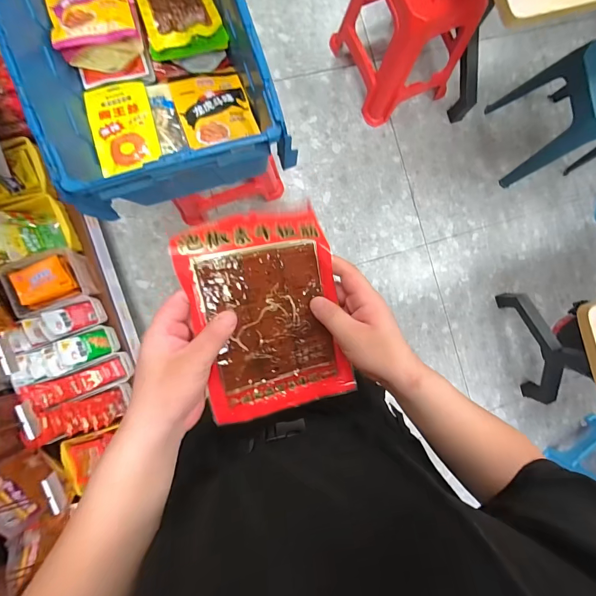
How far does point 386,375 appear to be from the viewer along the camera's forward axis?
342 mm

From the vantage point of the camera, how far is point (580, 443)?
4.757ft

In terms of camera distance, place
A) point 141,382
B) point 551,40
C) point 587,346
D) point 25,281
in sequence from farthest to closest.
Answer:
point 551,40 → point 25,281 → point 587,346 → point 141,382

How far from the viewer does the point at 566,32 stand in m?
1.406

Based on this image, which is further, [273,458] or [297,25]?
[297,25]

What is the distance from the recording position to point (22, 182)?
1.179 m

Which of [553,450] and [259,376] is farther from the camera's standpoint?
[553,450]

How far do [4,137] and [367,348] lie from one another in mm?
1310

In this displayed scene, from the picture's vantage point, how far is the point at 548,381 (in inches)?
51.47

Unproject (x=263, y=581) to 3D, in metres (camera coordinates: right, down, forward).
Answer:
(-0.024, 0.222, 0.277)

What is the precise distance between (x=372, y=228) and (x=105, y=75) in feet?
3.159

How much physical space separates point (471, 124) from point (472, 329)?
0.912 metres

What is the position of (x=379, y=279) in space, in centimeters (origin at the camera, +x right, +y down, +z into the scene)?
(35.8, -7.5, 143.6)

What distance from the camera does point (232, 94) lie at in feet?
2.770

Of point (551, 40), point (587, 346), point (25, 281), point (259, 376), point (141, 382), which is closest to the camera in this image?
point (141, 382)

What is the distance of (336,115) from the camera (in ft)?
4.579

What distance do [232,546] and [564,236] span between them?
1.803 meters

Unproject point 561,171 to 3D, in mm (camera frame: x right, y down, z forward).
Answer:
(1207, -576, 1425)

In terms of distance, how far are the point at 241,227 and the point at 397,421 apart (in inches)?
11.04

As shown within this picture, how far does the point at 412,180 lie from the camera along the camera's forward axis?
1.407 meters

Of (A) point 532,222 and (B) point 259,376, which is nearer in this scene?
(B) point 259,376

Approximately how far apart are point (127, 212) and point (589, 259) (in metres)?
2.022

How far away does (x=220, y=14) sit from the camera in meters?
0.810
